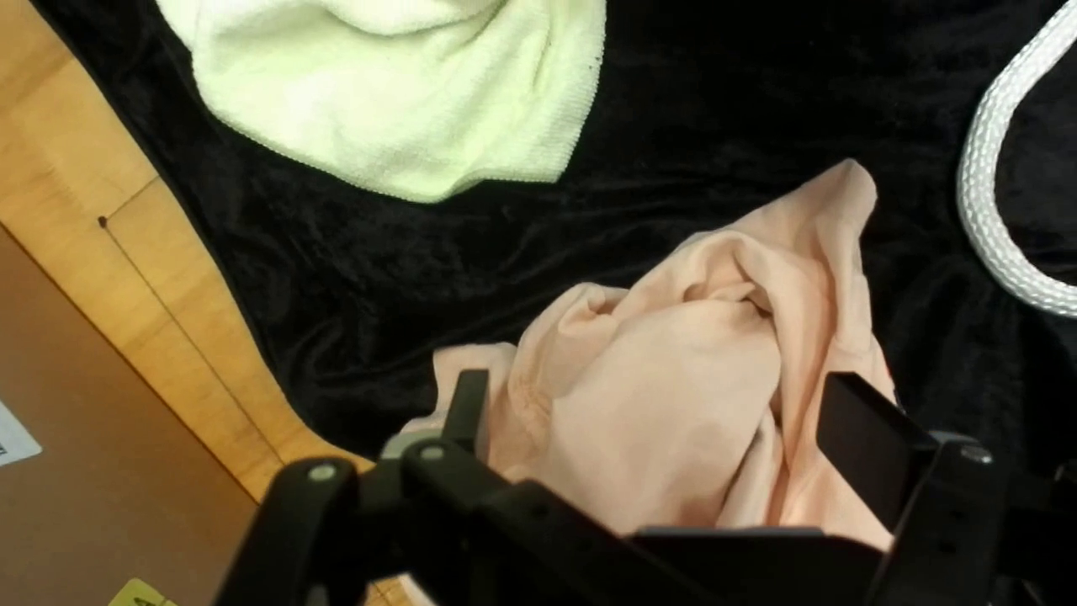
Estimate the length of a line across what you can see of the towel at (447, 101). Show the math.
Physical size ~ 18.2 cm
Edges: (204, 101), (591, 101)
Size in pixels = 591 - 204 = 387 px
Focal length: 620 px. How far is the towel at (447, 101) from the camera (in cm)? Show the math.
Distance = focal length * physical size / size in pixels = 620 * 18.2 / 387 = 29.2 cm
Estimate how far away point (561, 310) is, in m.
0.276
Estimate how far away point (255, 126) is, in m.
0.297
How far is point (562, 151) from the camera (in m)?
0.285
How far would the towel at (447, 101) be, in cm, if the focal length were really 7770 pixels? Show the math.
Distance = focal length * physical size / size in pixels = 7770 * 18.2 / 387 = 365.4 cm
